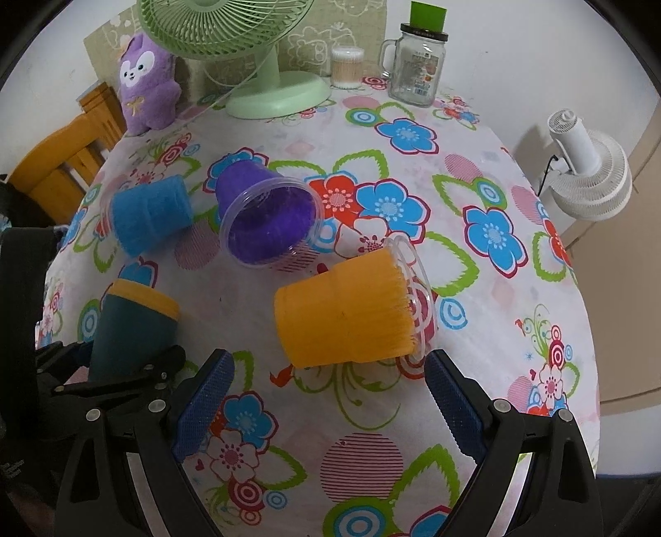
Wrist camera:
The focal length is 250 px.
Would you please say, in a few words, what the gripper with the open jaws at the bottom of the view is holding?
Nothing, it is empty.
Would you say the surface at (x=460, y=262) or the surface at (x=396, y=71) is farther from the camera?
the surface at (x=396, y=71)
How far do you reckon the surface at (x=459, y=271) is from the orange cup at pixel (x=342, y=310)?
About 13.1 cm apart.
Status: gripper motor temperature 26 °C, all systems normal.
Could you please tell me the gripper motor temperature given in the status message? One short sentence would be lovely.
The gripper motor temperature is 26 °C.
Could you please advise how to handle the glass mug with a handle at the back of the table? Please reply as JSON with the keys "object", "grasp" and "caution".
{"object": "glass mug", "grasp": "hold it gently but securely by the handle or around the body", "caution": "keep it upright and set it down softly, as glass can break"}
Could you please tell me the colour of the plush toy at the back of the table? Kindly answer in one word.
Purple
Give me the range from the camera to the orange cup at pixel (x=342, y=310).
Looks like 12.6 cm.
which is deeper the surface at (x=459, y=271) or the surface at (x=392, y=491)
The surface at (x=459, y=271) lies farther out.
